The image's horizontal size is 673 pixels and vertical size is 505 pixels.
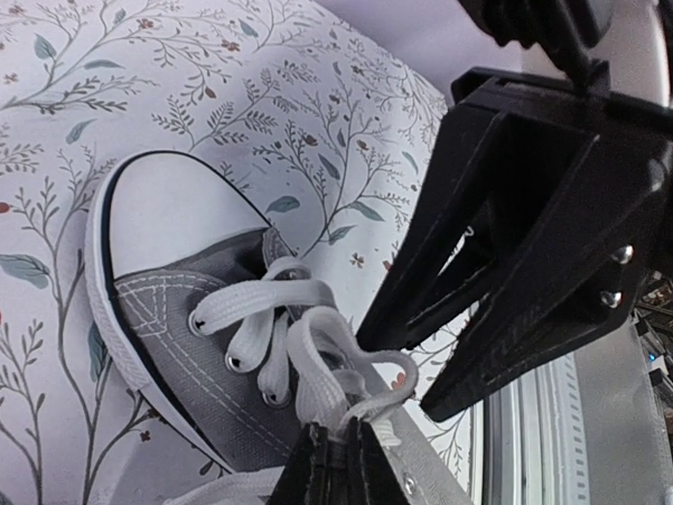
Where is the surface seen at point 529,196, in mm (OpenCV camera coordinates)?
(67, -19, 121)

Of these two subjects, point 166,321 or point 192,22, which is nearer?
point 166,321

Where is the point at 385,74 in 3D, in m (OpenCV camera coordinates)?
(0.061, -0.221, 0.437)

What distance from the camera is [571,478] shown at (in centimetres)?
23.7

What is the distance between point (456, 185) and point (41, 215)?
0.164m

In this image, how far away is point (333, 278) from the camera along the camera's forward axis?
8.35 inches

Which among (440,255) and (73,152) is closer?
(440,255)

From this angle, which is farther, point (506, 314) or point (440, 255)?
point (440, 255)

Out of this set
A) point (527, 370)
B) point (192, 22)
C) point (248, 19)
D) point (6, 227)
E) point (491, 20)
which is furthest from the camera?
point (248, 19)

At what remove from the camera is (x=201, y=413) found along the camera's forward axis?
0.336 ft

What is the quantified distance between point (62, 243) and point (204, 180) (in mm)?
69

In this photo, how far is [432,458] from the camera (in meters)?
0.131

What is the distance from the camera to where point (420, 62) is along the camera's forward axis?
55.1 centimetres

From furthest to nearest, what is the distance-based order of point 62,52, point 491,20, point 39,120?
point 62,52 → point 39,120 → point 491,20

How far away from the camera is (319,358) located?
10.6cm

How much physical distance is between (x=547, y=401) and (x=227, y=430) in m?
0.276

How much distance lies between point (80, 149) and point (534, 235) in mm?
197

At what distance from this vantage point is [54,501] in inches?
3.36

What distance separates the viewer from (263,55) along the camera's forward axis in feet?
0.986

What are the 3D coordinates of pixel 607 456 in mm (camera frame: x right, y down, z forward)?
(280, 213, 289)

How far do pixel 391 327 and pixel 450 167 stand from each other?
1.93 inches

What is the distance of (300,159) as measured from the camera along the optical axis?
0.825 ft
